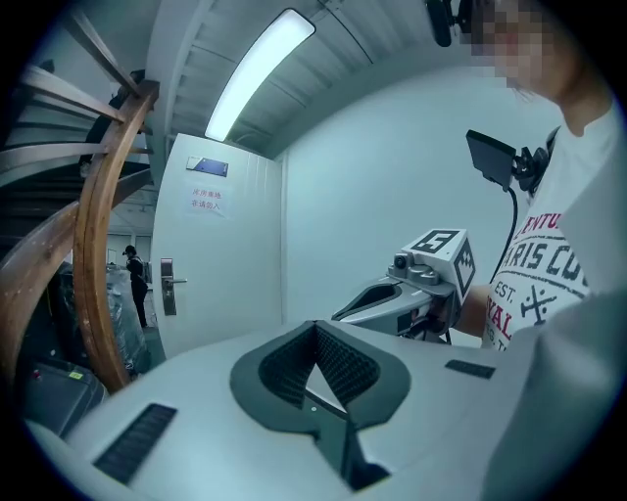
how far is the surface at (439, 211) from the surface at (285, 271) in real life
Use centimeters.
roughly 106.7 cm

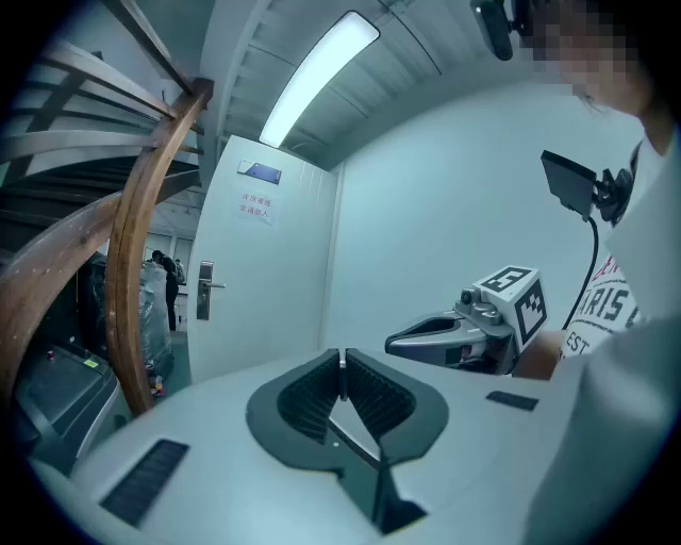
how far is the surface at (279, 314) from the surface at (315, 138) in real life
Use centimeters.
roughly 172.7 cm

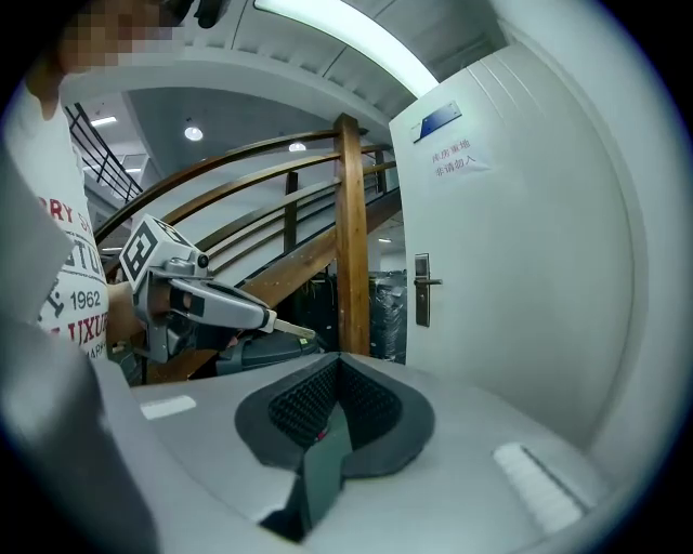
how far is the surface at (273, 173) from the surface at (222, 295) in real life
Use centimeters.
roughly 90.9 cm

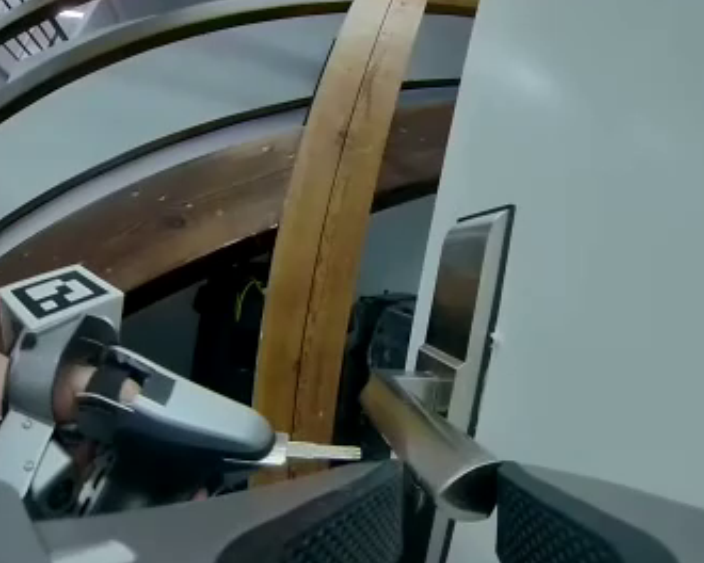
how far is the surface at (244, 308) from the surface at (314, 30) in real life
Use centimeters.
roughly 198.0 cm

